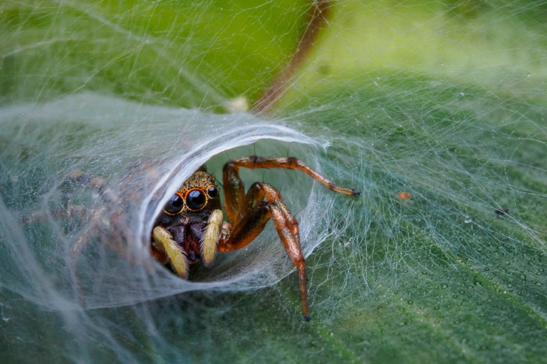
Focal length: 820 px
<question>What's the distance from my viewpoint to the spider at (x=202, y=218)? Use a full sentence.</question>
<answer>Relative to the camera, the spider at (x=202, y=218) sits at a depth of 4.1 cm.</answer>
